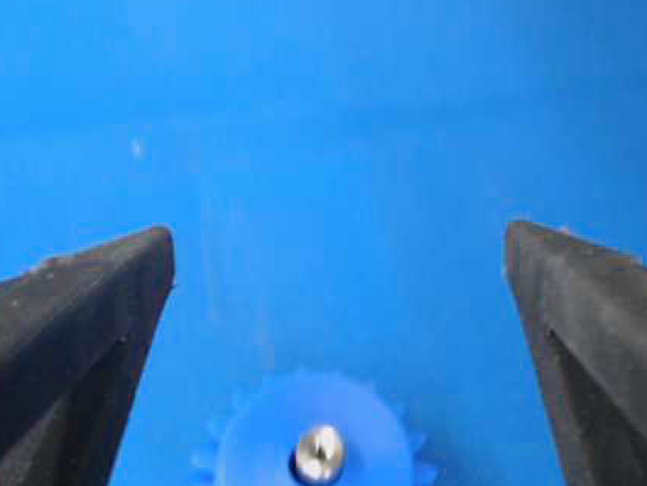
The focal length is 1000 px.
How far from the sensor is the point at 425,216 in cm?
32.7

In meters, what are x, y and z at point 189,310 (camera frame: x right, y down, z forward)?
(-0.041, 0.021, 0.306)

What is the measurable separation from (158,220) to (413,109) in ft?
0.323

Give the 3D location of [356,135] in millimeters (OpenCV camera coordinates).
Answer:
(11, -37, 345)

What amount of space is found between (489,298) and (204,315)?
0.088 metres

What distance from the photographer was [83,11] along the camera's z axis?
373mm

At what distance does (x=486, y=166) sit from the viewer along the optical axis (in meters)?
0.339

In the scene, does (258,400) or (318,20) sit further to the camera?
(318,20)

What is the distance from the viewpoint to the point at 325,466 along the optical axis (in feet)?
0.775

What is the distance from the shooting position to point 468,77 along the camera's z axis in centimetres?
36.1

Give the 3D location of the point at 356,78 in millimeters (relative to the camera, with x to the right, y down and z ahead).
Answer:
(12, -59, 359)

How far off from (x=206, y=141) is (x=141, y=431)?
0.347 ft

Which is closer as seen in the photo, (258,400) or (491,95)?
(258,400)

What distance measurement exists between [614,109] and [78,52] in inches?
7.66

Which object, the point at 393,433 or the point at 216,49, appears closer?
the point at 393,433

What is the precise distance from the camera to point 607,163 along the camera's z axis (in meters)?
0.342

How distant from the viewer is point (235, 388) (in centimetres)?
29.1

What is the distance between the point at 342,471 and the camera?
237 millimetres

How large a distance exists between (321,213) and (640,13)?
158 mm

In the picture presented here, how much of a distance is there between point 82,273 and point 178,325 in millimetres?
184

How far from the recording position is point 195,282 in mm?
311
